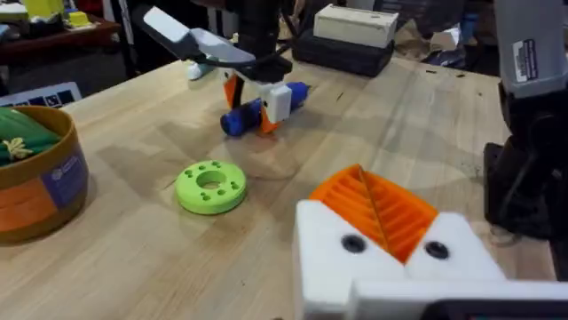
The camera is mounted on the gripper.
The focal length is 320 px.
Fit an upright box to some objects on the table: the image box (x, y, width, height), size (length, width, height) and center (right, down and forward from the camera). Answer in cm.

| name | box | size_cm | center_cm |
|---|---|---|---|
| lime green disc | [176, 161, 70, 54] | [8.4, 8.1, 2.2] | [-9.1, 3.7, 40.9] |

